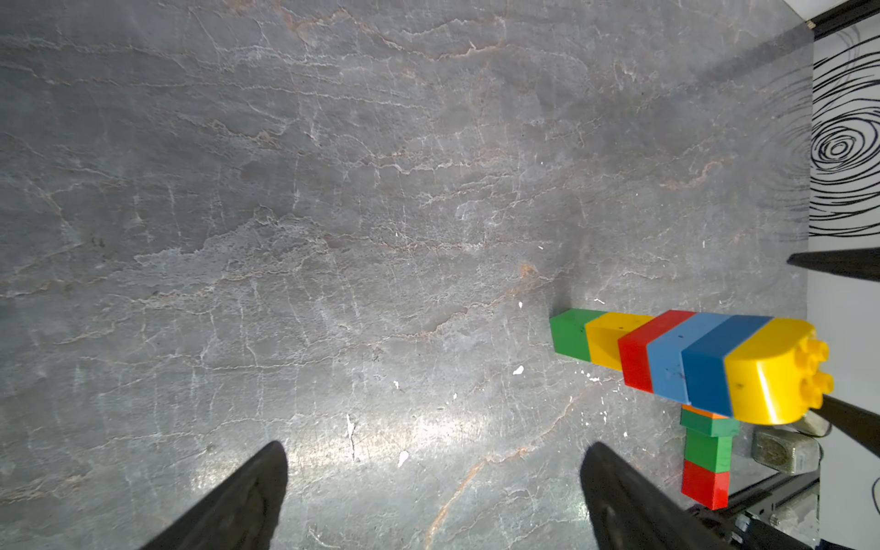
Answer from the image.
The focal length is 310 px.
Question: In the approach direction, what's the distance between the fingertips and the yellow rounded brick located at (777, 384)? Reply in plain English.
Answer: In the gripper's forward direction, the gap from the tips to the yellow rounded brick located at (777, 384) measures 1.8 inches.

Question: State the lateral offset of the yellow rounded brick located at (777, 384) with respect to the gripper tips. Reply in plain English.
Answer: The lateral shift required before the jaws line up with the yellow rounded brick located at (777, 384) is 6.4 inches to the right.

